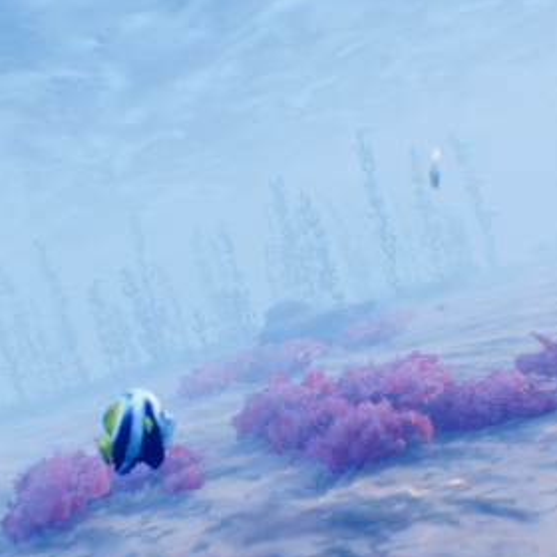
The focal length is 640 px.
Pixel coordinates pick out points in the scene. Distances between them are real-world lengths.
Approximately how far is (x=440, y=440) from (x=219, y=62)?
26387 mm

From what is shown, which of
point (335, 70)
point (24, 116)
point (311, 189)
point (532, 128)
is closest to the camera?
point (24, 116)

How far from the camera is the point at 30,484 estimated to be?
283 inches

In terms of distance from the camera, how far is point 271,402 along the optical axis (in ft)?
29.4

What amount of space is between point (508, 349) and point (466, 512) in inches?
255

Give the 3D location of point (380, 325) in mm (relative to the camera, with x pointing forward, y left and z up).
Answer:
(16852, -2669, -1336)

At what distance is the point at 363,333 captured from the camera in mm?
16522

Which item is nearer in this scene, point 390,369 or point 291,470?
point 291,470

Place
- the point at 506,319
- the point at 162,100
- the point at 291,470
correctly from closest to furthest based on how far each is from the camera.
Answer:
the point at 291,470
the point at 506,319
the point at 162,100

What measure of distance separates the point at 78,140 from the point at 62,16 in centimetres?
1238

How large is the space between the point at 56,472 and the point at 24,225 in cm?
4456

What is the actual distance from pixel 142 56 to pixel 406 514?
2528 cm

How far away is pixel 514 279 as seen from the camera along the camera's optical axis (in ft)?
82.7

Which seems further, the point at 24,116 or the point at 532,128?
the point at 532,128

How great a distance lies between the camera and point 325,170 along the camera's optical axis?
6418 centimetres

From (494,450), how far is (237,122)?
3591 centimetres

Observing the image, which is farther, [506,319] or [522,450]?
[506,319]

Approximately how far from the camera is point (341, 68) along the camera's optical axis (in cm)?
3599

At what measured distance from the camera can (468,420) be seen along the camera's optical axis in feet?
21.1

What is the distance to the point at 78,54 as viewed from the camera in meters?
24.8

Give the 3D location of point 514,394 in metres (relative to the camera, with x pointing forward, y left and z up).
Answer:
(6.45, -2.38, -1.22)

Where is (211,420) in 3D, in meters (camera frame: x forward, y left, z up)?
(11.73, 1.27, -2.74)

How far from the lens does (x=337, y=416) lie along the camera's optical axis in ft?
22.3
